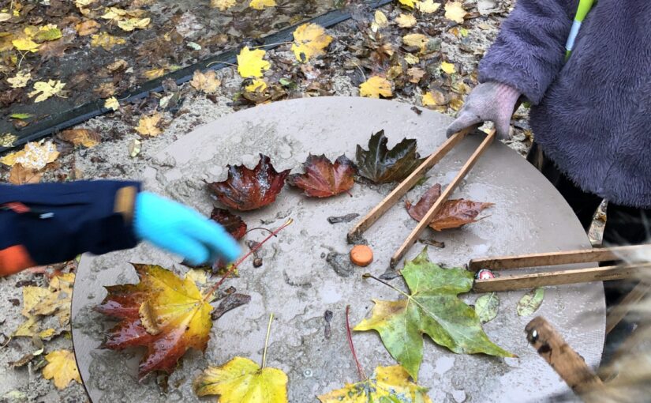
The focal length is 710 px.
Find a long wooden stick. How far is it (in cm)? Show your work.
Pixel: (441, 201)
Edge pixels: (390, 265), (493, 129)
Span in pixels = √((493 − 390)² + (265 − 129)²) = 171 px
Physical span ≈ 21.7 cm
Depth = focal length × physical span / span in pixels = 710 × 21.7 / 171 = 90.1 cm
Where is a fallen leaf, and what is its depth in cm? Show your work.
Pixel: (429, 316)
Edge pixels: (361, 321), (478, 318)
Span in pixels = √((478 − 361)² + (321 − 318)²) = 117 px
Physical span ≈ 13.5 cm
Depth = focal length × physical span / span in pixels = 710 × 13.5 / 117 = 81.9 cm
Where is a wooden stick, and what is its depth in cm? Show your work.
Pixel: (555, 257)
Edge pixels: (468, 265), (649, 248)
Span in pixels = √((649 − 468)² + (265 − 248)²) = 182 px
Physical span ≈ 21.9 cm
Depth = focal length × physical span / span in pixels = 710 × 21.9 / 182 = 85.4 cm
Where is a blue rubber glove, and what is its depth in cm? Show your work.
Pixel: (181, 231)
Edge pixels: (135, 209), (237, 256)
Span in pixels = √((237 − 135)² + (256 − 209)²) = 112 px
Physical span ≈ 12.3 cm
Depth = focal length × physical span / span in pixels = 710 × 12.3 / 112 = 78.0 cm
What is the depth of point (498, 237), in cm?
90.0
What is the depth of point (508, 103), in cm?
96.9
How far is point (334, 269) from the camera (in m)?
0.881
